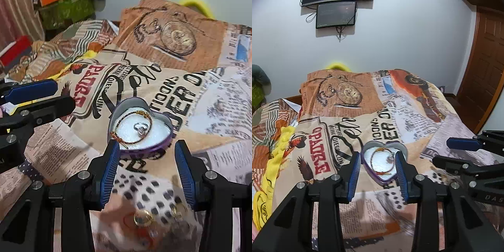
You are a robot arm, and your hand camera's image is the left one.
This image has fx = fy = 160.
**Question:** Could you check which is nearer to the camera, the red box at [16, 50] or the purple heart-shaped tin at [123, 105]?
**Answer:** purple heart-shaped tin

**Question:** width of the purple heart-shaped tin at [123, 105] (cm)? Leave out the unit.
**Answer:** 10.2

